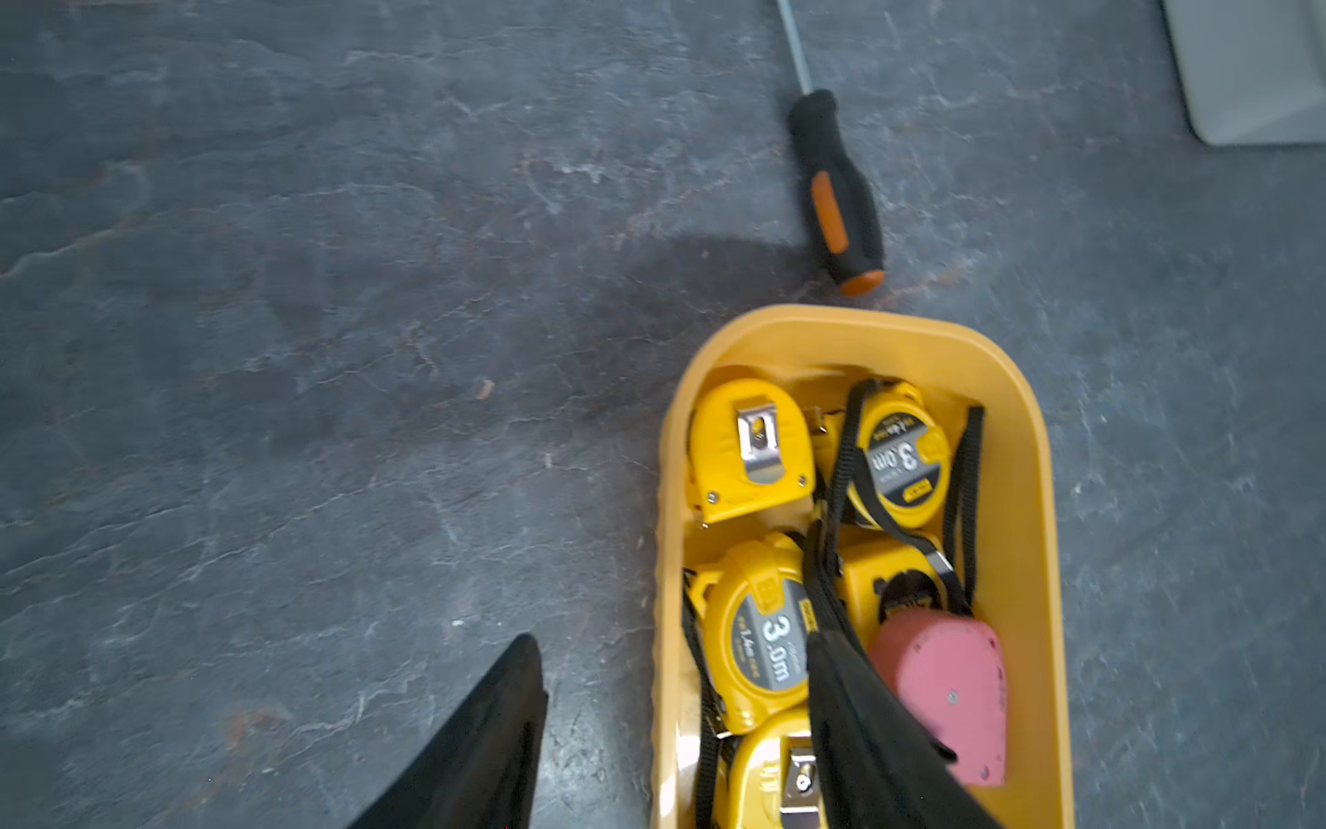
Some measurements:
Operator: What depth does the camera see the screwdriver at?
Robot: About 22.2 centimetres from the camera.
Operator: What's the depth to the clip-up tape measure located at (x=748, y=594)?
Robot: Estimated at 18.7 centimetres.
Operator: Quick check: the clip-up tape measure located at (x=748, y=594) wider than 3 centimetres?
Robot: yes
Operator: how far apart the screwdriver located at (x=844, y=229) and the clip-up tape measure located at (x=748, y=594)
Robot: They're about 16.2 centimetres apart.
